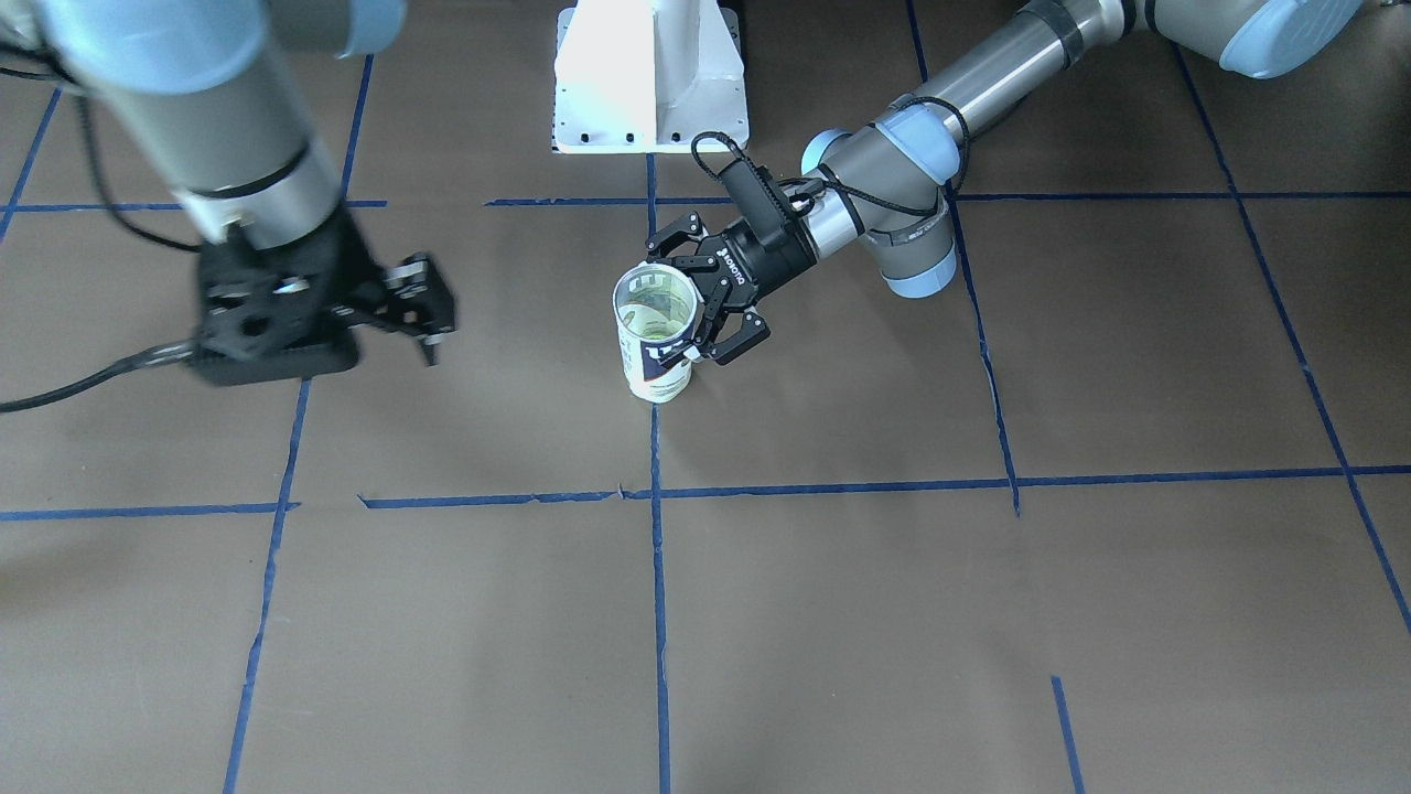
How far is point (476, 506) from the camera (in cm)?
82.0
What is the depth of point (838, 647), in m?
0.775
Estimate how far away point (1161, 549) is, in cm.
83.5
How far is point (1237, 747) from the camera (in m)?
0.753
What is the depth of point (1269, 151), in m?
1.077
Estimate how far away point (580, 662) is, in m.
0.761
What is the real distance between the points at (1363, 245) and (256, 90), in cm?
127.6
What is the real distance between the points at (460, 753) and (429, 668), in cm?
8.6
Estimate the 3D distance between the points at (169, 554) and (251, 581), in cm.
9.4
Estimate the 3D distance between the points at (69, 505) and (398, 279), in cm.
58.5
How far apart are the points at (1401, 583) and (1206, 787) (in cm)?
33.7
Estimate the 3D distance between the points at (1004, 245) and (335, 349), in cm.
84.9
